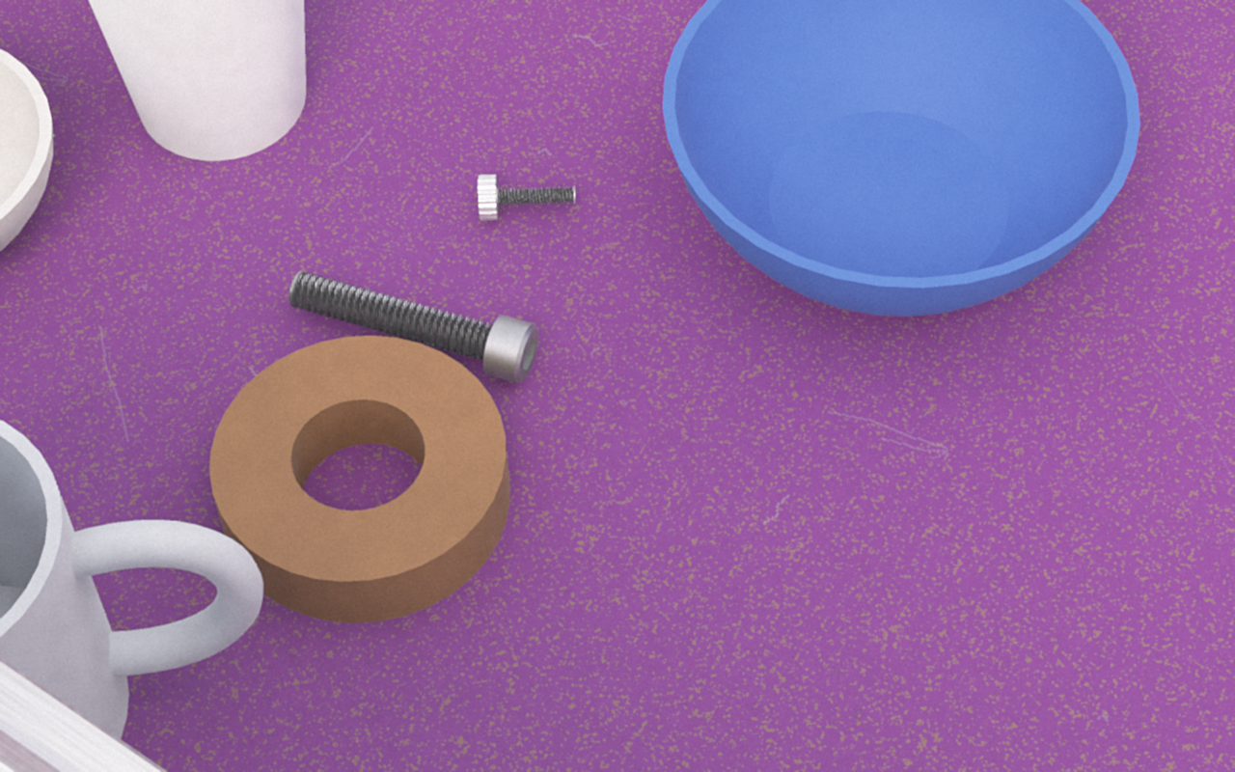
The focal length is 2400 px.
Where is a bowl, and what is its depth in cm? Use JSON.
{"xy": [901, 142], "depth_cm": 64.6}
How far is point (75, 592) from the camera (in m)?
0.505
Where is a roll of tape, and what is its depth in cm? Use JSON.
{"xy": [392, 537], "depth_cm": 55.8}
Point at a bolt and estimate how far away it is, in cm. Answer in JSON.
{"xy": [516, 196], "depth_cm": 63.2}
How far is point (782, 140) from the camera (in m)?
0.643
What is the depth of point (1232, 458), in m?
0.589
